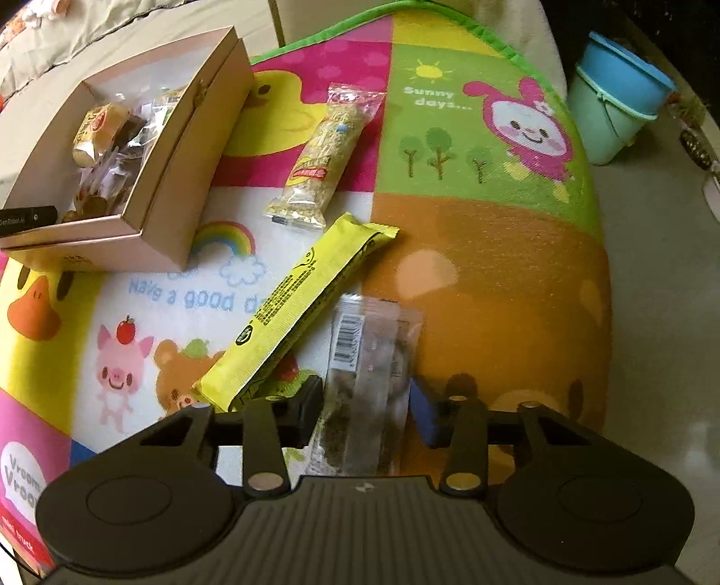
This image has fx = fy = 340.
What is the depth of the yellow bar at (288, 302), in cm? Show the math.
True size ≈ 2.7 cm
Endpoints: (274, 290), (312, 324)
Apparent size = √((312 − 274)² + (324 − 290)²) = 51 px
Depth = focal length × true size ÷ apparent size = 340 × 2.7 ÷ 51 = 18.0 cm
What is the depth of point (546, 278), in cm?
17.9
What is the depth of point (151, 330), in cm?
17.9
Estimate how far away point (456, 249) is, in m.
0.186
